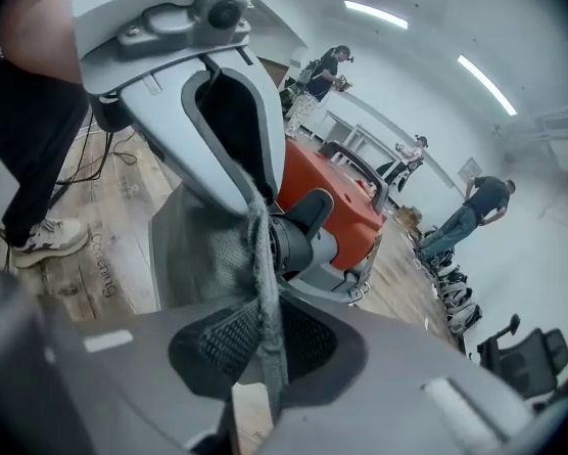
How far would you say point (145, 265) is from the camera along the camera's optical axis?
346mm

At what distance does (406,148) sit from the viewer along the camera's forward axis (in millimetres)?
2960

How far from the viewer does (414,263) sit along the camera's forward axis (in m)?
1.670

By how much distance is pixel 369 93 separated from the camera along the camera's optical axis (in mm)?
2819

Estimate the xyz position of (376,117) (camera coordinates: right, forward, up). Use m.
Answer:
(2.379, 3.020, 2.709)

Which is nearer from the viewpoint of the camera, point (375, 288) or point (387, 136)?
point (375, 288)

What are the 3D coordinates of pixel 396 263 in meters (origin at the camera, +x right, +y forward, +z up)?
(1.115, 1.346, -0.368)

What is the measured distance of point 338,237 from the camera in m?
0.174

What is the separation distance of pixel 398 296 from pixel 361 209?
1273 millimetres

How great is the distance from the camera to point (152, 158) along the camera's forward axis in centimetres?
57.3

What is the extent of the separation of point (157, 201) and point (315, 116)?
15.495 feet

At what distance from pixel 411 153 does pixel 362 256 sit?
4457 millimetres

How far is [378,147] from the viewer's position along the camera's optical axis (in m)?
1.892

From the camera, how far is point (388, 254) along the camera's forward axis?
1356mm

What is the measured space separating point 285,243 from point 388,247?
1.738 m

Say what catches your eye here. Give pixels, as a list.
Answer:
- grey mesh fabric dust bag [203, 252]

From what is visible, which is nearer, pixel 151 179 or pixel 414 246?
pixel 151 179

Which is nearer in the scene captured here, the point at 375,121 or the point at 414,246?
the point at 414,246
